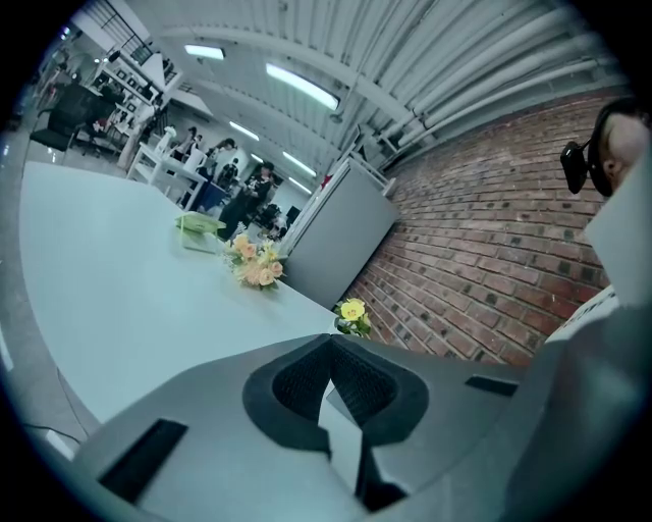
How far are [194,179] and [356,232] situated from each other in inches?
83.19

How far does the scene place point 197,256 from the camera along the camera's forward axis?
14.12 inches

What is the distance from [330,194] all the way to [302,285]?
649 mm

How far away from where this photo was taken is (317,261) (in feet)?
3.407

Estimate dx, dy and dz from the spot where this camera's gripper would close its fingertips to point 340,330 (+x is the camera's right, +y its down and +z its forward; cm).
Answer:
(2.5, 13.6, 26.9)

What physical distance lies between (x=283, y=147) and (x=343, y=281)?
4.774 meters

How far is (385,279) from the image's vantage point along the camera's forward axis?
0.919 meters

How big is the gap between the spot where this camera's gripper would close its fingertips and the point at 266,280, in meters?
0.328

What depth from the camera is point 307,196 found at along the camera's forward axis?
464.6cm

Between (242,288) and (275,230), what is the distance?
196.74 inches

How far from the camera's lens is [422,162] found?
4.387ft

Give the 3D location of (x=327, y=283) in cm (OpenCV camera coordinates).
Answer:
(-0.3, 18.3, 109.0)

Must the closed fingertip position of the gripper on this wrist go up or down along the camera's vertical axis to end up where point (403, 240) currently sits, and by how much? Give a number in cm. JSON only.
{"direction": "up", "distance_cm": 17.7}

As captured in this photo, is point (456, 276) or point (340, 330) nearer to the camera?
point (340, 330)

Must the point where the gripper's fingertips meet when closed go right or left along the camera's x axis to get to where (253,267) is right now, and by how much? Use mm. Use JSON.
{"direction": "left", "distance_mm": 217}

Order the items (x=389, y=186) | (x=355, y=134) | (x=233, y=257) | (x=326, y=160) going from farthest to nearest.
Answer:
(x=326, y=160), (x=355, y=134), (x=389, y=186), (x=233, y=257)

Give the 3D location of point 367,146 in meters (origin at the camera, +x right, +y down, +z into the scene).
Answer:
(0.585, -1.674, 1.970)

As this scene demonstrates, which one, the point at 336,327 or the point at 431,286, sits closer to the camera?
the point at 336,327

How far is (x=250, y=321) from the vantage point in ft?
0.997

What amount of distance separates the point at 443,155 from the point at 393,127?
78.2 centimetres

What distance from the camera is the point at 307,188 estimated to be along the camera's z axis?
4.383 meters

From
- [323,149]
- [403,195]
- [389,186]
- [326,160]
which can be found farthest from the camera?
[326,160]

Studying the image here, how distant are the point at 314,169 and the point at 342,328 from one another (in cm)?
473.9

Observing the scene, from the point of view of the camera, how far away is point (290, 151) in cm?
393.2

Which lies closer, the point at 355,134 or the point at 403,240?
the point at 403,240

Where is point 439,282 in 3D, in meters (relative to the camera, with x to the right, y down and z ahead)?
(0.485, 0.107, 0.582)

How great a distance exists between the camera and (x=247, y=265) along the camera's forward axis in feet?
1.348
